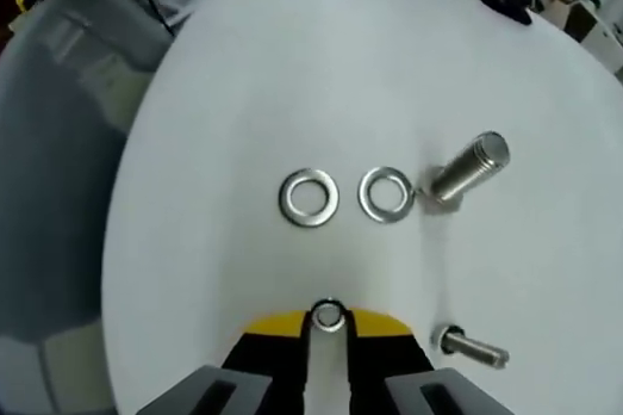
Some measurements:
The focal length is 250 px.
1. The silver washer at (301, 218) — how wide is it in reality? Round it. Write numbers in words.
Four centimetres
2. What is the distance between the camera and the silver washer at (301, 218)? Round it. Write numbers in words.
Fifteen centimetres
